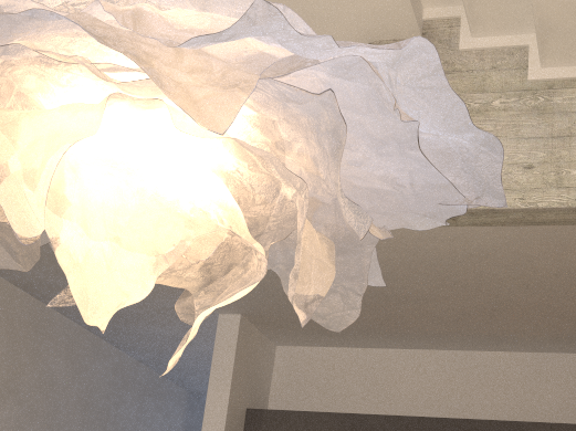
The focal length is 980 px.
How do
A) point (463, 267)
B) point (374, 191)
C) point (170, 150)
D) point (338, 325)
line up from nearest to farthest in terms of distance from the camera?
1. point (170, 150)
2. point (374, 191)
3. point (338, 325)
4. point (463, 267)

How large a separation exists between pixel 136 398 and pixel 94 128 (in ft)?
19.2

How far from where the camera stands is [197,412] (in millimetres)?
7952

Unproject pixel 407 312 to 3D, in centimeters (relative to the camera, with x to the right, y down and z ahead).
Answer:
(64, 52, 525)

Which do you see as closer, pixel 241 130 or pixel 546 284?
pixel 241 130

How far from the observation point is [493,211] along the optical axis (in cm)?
391

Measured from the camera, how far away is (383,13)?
4.19 meters

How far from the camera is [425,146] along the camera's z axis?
1580 millimetres

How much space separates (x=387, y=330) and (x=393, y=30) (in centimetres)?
198

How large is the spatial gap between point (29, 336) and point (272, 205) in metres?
4.44

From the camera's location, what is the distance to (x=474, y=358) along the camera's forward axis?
18.9 ft

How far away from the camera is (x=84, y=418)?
20.7 ft

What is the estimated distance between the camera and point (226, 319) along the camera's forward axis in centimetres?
566

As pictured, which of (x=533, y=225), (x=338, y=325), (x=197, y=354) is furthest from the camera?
(x=197, y=354)

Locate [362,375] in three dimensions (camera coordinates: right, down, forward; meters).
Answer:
(0.45, 0.98, 5.93)

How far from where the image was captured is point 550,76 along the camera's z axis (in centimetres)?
402

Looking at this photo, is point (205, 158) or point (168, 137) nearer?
point (168, 137)

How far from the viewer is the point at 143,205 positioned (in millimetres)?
1402

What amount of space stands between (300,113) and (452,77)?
9.40 feet

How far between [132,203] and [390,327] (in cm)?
428

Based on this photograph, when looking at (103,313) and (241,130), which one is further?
(241,130)

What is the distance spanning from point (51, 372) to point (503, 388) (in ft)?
8.93

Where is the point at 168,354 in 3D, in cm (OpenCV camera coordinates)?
(-82, 96, 673)
